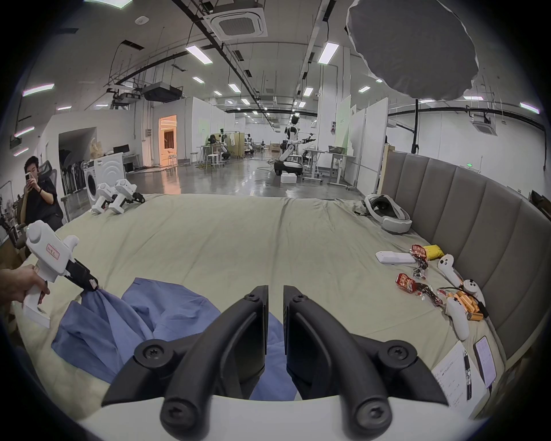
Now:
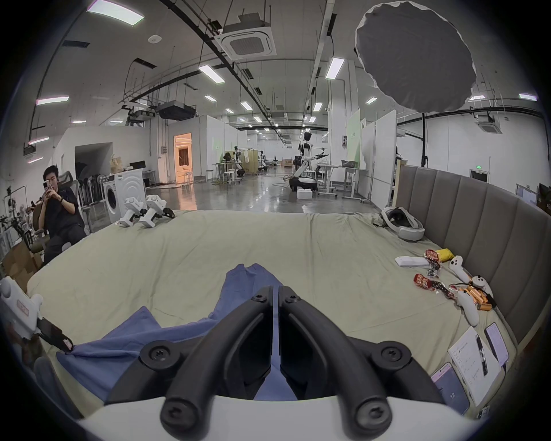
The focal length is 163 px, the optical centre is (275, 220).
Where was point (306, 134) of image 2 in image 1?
[293, 118]
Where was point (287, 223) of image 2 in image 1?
[258, 208]
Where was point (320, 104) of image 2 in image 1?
[311, 89]
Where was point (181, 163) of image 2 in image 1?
[166, 146]
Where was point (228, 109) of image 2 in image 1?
[216, 91]
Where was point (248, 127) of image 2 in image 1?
[236, 110]
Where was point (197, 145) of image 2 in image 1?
[182, 127]
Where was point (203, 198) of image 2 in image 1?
[186, 181]
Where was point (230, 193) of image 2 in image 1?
[214, 176]
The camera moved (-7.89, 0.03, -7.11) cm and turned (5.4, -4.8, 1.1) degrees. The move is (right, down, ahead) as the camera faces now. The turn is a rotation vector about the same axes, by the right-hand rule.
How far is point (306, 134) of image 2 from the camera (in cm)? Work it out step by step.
Same point in image 1: (293, 118)
Lens distortion: too large to triangulate
Depth by eye ≈ 380.6 cm
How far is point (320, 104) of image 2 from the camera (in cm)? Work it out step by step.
Same point in image 1: (311, 89)
Lens distortion: too large to triangulate
Depth by eye ≈ 567.1 cm
